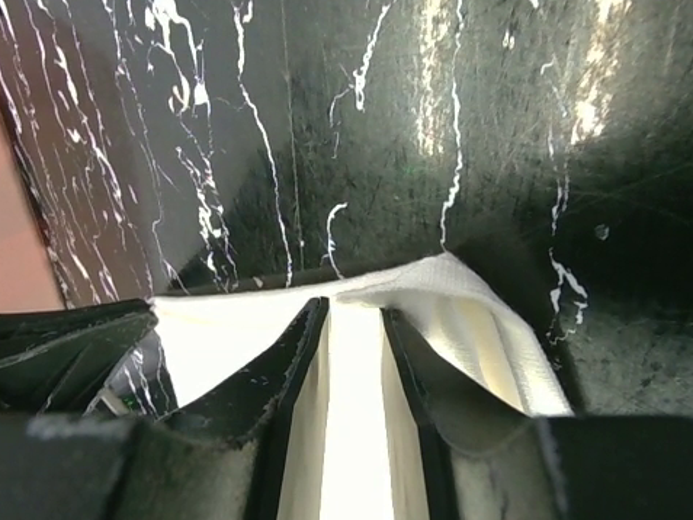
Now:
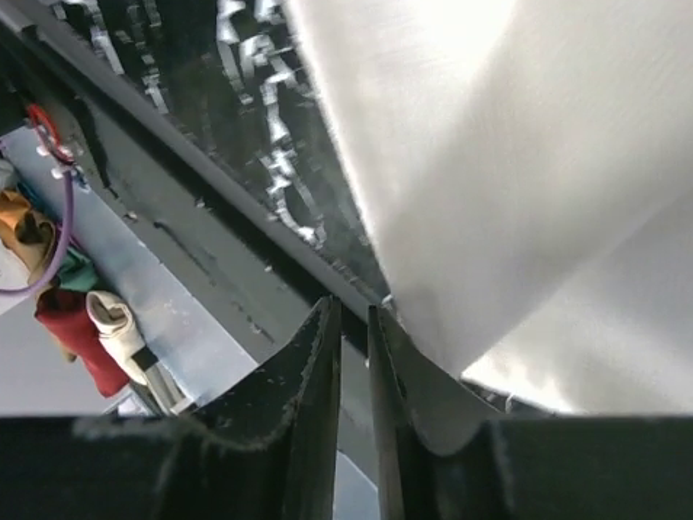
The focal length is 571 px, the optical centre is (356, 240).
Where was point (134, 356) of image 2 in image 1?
out of view
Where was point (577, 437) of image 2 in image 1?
on the gripper
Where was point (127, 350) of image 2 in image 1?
out of view
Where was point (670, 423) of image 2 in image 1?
on the gripper
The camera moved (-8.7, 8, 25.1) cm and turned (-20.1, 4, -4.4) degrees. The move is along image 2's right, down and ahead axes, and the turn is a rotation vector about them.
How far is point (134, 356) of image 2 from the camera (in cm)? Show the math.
Same point in image 1: out of view, so can't triangulate
Depth by eye ~ 74.8 cm
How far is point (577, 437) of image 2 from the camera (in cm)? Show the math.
Same point in image 1: it moves with the camera, so can't triangulate
Depth by eye ~ 3.4 cm
